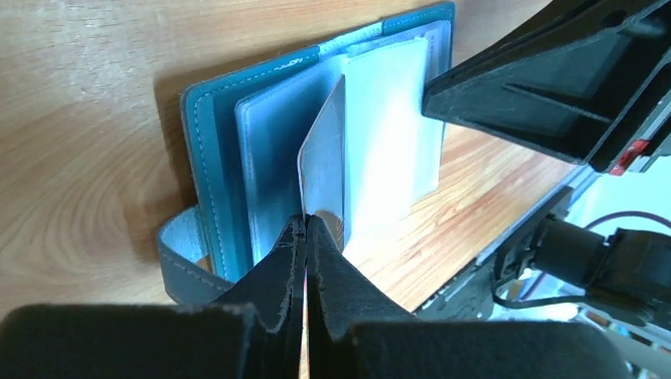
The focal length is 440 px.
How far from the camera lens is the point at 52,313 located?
0.032 metres

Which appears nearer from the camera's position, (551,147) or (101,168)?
(101,168)

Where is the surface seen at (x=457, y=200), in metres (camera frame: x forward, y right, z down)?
(0.323, 0.088, 0.008)

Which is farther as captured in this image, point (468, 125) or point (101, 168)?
point (468, 125)

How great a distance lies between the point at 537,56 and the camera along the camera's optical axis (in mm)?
184

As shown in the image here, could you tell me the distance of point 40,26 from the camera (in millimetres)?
95

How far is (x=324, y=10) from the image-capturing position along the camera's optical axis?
15.9 cm

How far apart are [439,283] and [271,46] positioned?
0.870ft

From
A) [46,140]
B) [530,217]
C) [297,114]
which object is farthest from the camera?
[530,217]

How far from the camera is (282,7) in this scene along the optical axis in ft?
0.473

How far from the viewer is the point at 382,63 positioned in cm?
18.2

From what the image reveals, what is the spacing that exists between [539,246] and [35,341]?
1.718 ft

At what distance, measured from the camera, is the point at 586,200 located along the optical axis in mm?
695

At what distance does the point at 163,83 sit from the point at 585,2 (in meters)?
0.175

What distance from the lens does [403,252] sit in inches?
11.31

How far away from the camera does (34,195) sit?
4.24 inches

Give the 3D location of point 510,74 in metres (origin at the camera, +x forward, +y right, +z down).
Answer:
(0.191, 0.075, -0.050)

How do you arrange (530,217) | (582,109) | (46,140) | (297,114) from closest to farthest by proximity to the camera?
1. (46,140)
2. (297,114)
3. (582,109)
4. (530,217)

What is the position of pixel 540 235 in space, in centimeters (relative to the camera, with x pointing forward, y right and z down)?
(48.7, 22.2, 5.0)

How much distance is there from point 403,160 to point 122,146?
135 mm

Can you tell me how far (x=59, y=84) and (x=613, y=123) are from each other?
0.685 feet

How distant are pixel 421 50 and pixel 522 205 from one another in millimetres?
313
